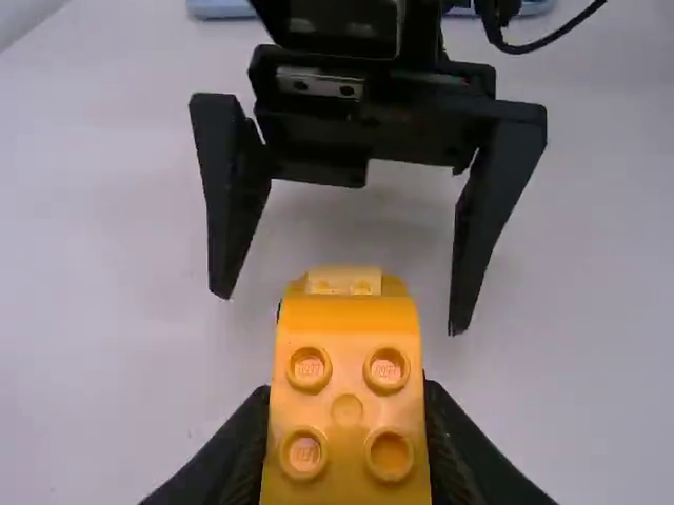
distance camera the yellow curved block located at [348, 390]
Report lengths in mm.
approximately 88 millimeters
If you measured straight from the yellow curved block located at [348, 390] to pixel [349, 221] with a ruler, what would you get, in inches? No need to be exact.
approximately 7 inches
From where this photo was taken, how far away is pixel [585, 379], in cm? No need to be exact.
approximately 18 centimeters
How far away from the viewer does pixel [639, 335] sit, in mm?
approximately 195 millimeters
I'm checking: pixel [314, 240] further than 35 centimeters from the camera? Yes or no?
no
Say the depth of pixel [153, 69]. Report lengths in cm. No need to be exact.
approximately 38 centimeters
